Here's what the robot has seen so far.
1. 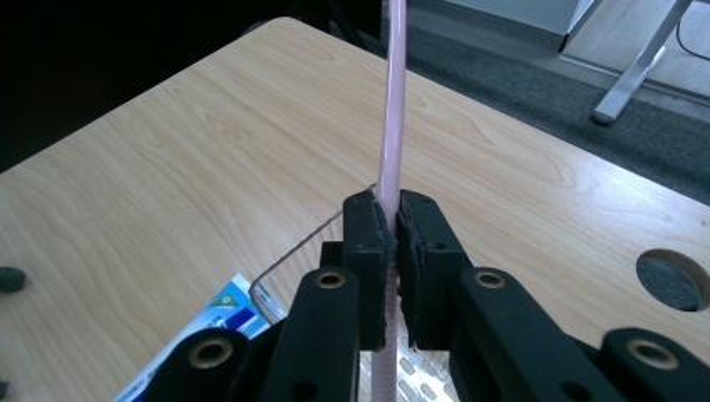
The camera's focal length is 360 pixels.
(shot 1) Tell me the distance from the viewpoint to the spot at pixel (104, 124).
428 millimetres

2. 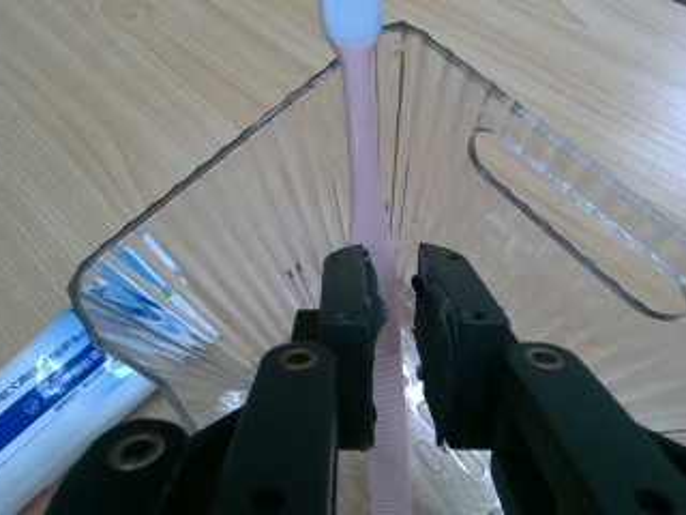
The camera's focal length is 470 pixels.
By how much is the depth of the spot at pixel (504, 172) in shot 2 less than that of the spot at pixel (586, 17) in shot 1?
1265 millimetres

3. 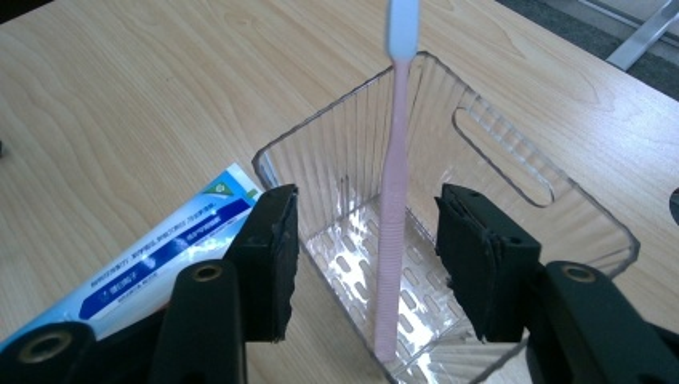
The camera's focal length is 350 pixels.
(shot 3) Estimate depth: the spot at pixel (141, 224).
245 millimetres

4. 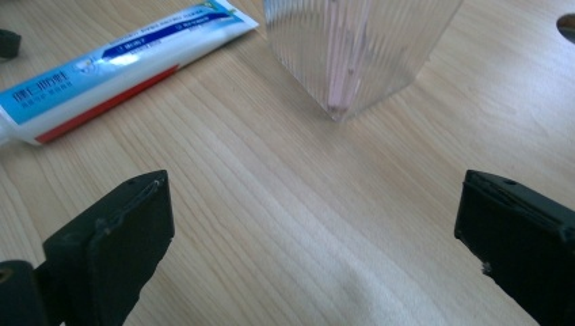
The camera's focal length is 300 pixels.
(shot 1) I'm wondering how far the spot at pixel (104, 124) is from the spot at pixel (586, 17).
1772 millimetres

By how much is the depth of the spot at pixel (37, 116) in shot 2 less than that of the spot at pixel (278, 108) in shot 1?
162 millimetres

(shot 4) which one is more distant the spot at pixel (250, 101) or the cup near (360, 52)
The spot at pixel (250, 101)

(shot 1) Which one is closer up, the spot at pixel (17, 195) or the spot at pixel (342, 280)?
The spot at pixel (342, 280)

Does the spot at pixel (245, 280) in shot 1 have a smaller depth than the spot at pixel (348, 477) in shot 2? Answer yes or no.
No

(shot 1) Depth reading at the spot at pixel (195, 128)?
410 millimetres

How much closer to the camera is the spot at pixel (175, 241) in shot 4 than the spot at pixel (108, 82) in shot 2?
89 millimetres

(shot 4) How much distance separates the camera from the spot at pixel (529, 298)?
66 millimetres

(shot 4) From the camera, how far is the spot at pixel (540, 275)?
63 millimetres

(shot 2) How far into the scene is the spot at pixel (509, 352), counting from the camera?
73 millimetres

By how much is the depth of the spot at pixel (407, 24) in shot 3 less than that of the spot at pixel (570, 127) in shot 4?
66 millimetres

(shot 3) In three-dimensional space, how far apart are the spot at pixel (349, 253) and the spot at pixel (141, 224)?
149 millimetres

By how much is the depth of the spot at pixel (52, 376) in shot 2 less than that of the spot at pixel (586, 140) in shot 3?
93 millimetres

